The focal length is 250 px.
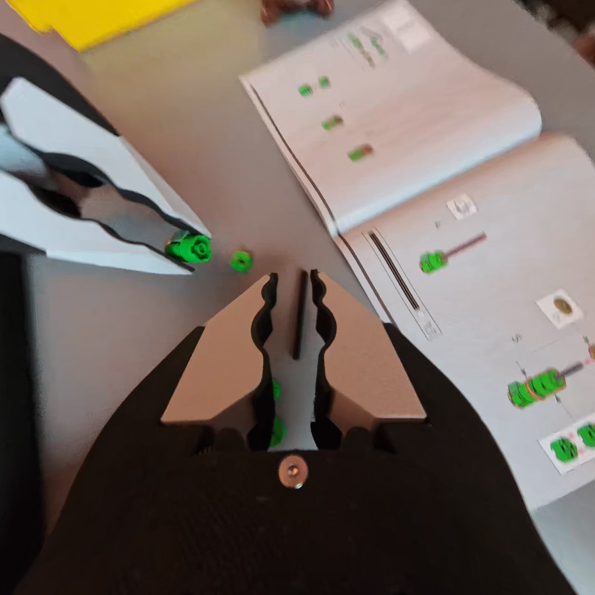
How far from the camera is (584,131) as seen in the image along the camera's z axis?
0.186m

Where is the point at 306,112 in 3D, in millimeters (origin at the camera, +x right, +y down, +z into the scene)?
(8, -165, 224)

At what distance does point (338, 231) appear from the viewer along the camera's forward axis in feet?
0.624

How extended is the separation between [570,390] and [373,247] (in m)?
0.143

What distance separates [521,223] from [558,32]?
0.662 ft

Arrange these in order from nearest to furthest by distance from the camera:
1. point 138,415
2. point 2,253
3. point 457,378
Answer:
point 138,415
point 457,378
point 2,253

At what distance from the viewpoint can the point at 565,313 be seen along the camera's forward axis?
0.157 m

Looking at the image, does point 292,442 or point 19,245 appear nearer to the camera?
point 19,245

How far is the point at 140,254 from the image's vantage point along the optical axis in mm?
132

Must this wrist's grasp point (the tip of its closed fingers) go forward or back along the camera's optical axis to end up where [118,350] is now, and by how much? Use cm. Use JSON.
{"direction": "forward", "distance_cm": 3.6}

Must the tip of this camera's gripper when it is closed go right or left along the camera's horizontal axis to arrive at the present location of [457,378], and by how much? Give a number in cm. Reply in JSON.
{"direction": "right", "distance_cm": 10.2}

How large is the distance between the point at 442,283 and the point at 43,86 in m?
0.239

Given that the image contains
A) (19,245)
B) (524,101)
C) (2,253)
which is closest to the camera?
(19,245)

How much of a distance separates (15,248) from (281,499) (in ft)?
0.510

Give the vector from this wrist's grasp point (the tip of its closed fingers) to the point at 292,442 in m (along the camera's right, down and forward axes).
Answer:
(-0.002, 0.105, 0.005)

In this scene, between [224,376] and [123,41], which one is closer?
[224,376]

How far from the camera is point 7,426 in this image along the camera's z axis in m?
0.167

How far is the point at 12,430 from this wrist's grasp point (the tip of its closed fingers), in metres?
0.217

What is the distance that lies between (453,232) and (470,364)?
0.089 metres

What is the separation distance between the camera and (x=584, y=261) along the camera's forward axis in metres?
0.162

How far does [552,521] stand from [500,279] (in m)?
0.135

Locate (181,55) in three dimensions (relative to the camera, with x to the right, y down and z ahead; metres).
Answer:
(-0.124, -0.259, 0.267)

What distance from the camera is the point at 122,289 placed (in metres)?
0.203

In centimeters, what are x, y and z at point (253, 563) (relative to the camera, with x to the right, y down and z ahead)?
(-0.7, 4.2, 3.9)

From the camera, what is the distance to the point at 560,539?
0.130m

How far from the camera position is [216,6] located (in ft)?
0.917
